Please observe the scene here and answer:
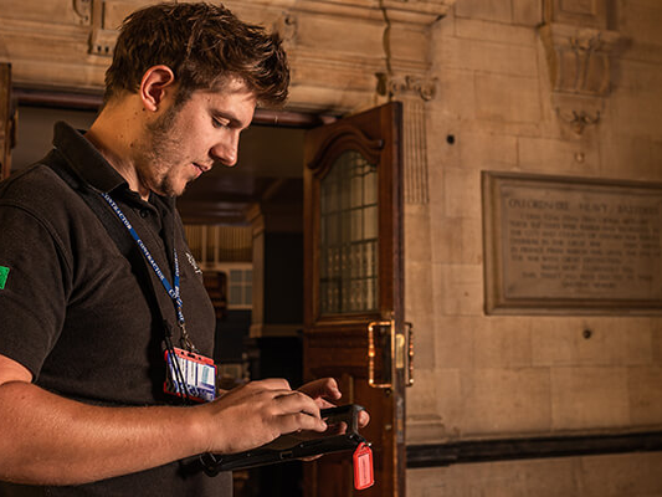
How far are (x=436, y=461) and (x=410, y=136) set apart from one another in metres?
1.95

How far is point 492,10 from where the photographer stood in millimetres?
5441

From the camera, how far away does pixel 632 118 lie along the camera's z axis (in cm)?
569

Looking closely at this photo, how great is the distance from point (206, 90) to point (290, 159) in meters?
7.66

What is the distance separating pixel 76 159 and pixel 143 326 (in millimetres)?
267

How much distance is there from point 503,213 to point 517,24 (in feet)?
4.27

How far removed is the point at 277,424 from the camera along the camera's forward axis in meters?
1.07

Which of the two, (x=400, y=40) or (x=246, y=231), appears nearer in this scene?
(x=400, y=40)

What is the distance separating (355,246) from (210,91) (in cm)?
366

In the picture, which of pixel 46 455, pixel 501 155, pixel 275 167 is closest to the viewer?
pixel 46 455

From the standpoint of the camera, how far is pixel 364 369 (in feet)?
14.8

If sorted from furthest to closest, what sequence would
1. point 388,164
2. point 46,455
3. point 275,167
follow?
point 275,167 → point 388,164 → point 46,455

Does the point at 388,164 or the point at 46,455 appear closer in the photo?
the point at 46,455

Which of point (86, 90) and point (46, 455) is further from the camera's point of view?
point (86, 90)

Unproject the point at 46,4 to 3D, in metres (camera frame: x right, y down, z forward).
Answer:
(-1.54, -1.32, 4.59)

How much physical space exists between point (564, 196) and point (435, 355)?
4.66 feet

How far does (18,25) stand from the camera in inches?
179

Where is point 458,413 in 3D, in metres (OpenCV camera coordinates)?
(0.78, 1.00, 5.00)

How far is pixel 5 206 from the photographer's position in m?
1.06

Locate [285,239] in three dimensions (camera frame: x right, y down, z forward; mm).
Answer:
(-638, -130, 11670)

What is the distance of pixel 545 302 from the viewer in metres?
5.27

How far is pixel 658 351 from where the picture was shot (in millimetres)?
5535

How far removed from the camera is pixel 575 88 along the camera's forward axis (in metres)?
5.53
